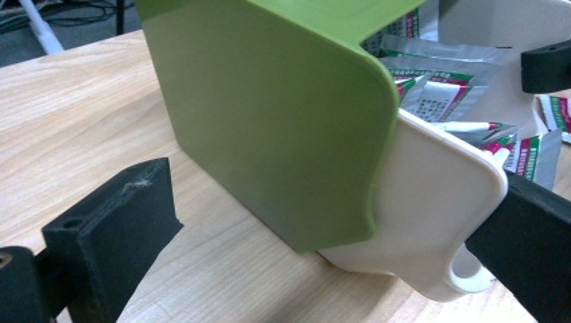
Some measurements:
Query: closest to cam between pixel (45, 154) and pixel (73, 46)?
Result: pixel (45, 154)
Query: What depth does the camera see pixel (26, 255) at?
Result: roughly 5.3 centimetres
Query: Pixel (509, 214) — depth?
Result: roughly 6.7 centimetres
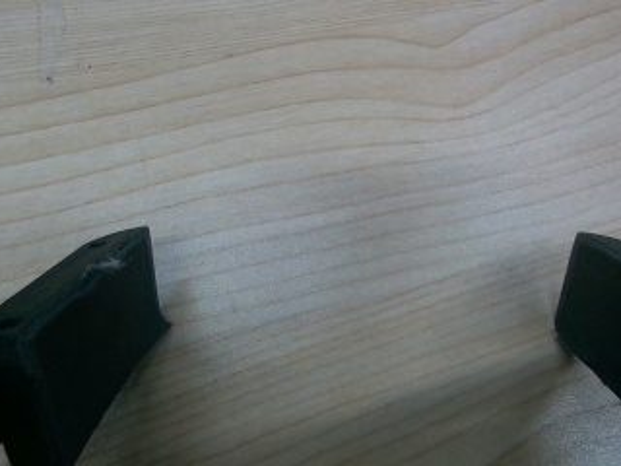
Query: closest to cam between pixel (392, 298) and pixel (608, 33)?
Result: pixel (392, 298)
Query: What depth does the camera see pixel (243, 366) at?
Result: roughly 9.5 centimetres
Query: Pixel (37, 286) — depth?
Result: roughly 6.7 centimetres
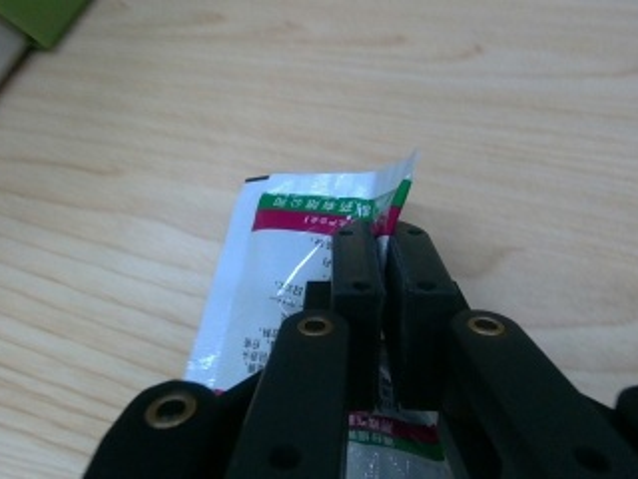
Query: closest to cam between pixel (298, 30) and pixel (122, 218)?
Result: pixel (122, 218)
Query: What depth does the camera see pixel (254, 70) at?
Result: roughly 18.1 centimetres
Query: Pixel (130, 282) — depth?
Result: roughly 13.4 centimetres
